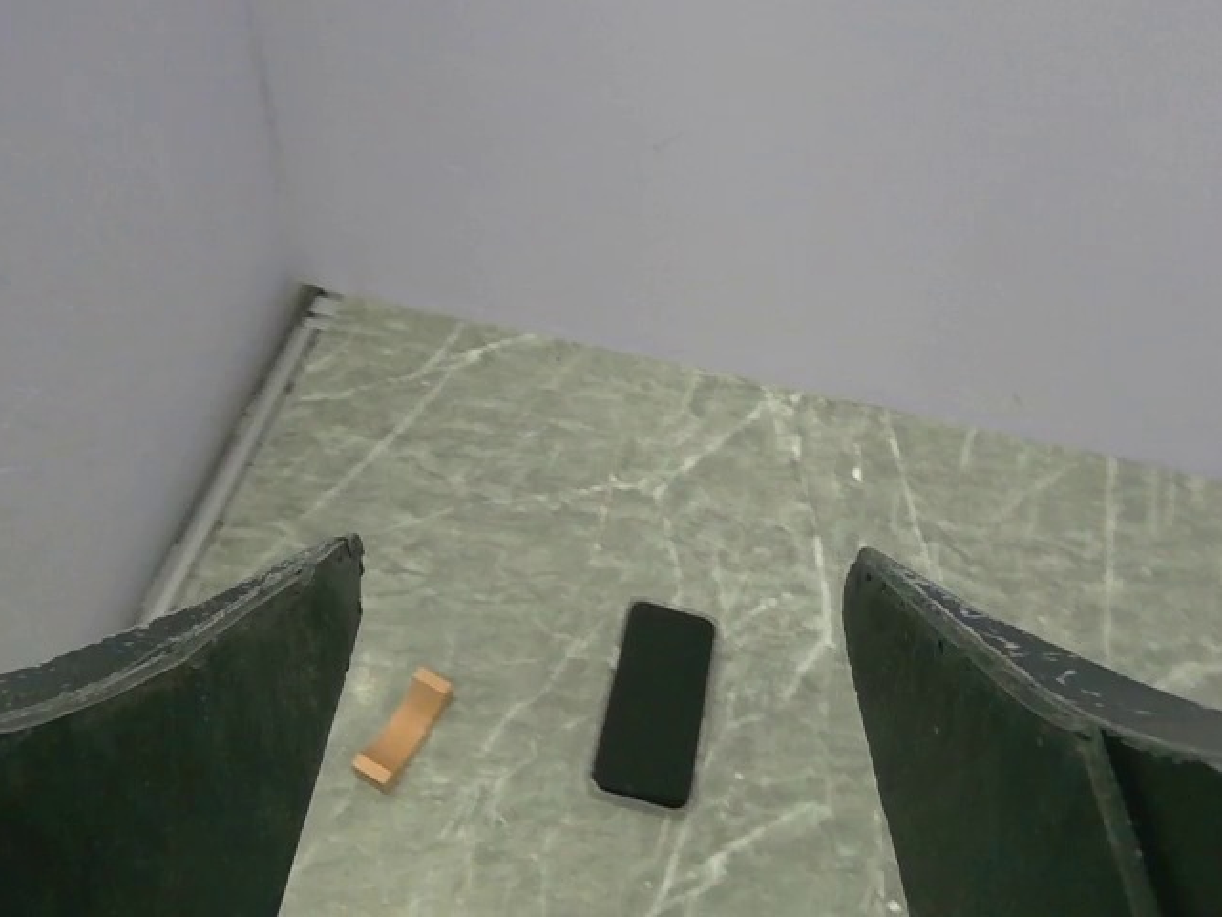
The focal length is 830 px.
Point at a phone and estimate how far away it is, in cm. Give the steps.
Pixel: (669, 639)
Edges: (637, 799), (679, 613)
Apparent size = √((679 − 637)² + (799 − 613)²) = 191 px
Actual size ≈ 13.9 cm
Distance from the camera = focal length × actual size / apparent size = 830 × 13.9 / 191 = 60.4 cm
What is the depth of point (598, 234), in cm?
70.4
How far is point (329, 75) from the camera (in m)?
0.623
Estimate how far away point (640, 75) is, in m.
0.593
